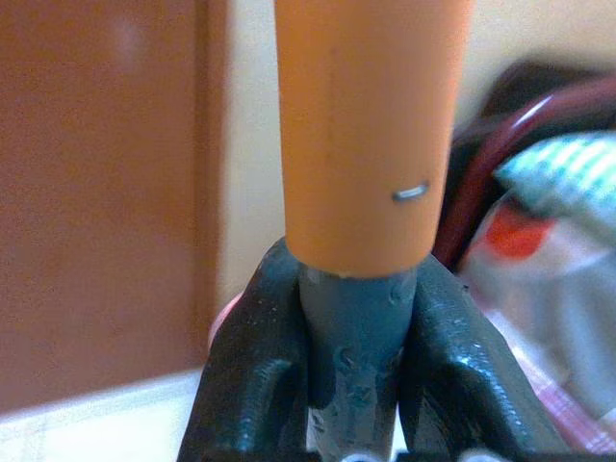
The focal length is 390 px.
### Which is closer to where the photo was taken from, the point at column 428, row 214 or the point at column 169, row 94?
point at column 428, row 214

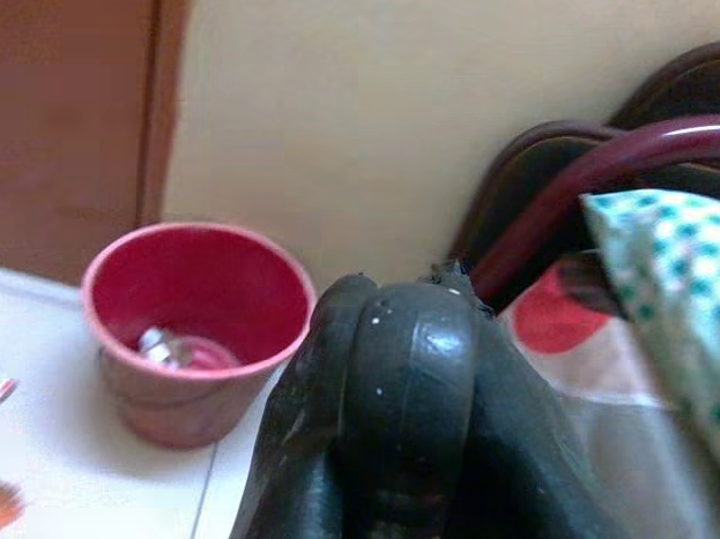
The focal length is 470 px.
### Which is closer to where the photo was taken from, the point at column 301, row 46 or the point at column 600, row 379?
point at column 600, row 379

